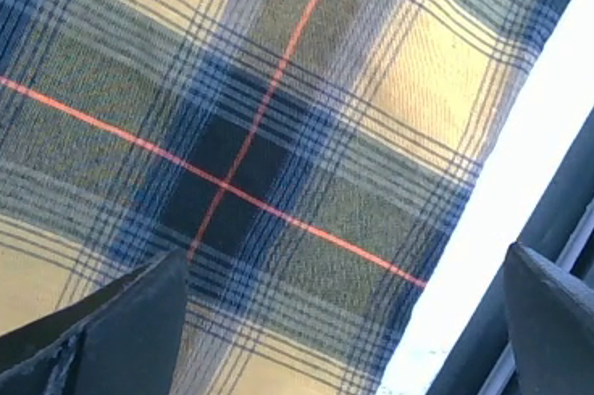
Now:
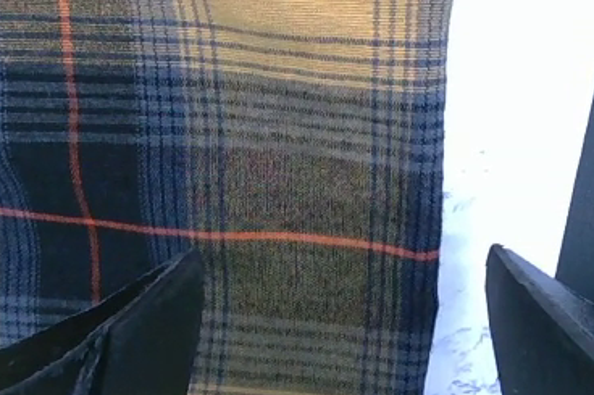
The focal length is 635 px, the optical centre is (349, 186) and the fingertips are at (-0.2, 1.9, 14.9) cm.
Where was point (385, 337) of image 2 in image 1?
[375, 328]
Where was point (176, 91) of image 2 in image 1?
[326, 129]
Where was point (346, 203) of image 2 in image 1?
[389, 235]
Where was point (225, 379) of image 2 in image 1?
[267, 324]
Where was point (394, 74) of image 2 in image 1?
[457, 173]
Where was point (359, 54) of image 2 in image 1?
[445, 154]
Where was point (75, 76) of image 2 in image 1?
[272, 94]
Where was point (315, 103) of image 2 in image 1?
[405, 171]
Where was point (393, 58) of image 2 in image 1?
[460, 164]
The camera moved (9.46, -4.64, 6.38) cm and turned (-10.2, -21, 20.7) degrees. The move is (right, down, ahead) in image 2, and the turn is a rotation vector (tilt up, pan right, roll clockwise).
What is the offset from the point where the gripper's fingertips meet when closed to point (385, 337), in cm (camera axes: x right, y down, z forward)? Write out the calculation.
In image 1: (375, 328)
Lens distortion: small
With the camera's turn undone = (375, 328) rotated by (10.2, 21, -20.7) degrees = (648, 158)
Disparity in x = 648 - 385 = 263 px
Pixels from centre = 648 - 349 = 299 px
Depth = (focal length * move right - pixels from centre * move ahead) / disparity = (635 * 9.46 - 299 * 6.38) / 263 = (6007.1 - 1907.62) / 263 = 4099.48 / 263 = 15.6 cm
Right of the camera = (x - centre x) * depth / focal length = (385 - 349) * 15.6 / 635 = 0.9 cm
Down from the camera = (y - centre y) * depth / focal length = (337 - 186) * 15.6 / 635 = 3.7 cm
Offset = (right, down, depth) - fingertips = (0.9, 3.7, 15.6) - (-0.2, 1.9, 14.9) = (1.1, 1.8, 0.7) cm
Is that point where the fingertips would close? maybe
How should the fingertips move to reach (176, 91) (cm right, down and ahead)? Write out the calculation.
In image 1: (326, 129)
Lens distortion: small
With the camera's turn undone = (326, 129) rotated by (10.2, 21, -20.7) degrees = (522, -24)
Disparity in x = 522 - 176 = 346 px
Pixels from centre = 522 - 349 = 173 px
Depth = (focal length * move right - pixels from centre * move ahead) / disparity = (635 * 9.46 - 173 * 6.38) / 346 = (6007.1 - 1103.74) / 346 = 4903.36 / 346 = 14.2 cm
Right of the camera = (x - centre x) * depth / focal length = (176 - 349) * 14.2 / 635 = -3.9 cm
Down from the camera = (y - centre y) * depth / focal length = (91 - 186) * 14.2 / 635 = -2.1 cm
Offset = (right, down, depth) - fingertips = (-3.9, -2.1, 14.2) - (-0.2, 1.9, 14.9) = (-3.7, -4.0, -0.7) cm
Is that point where the fingertips would close? no
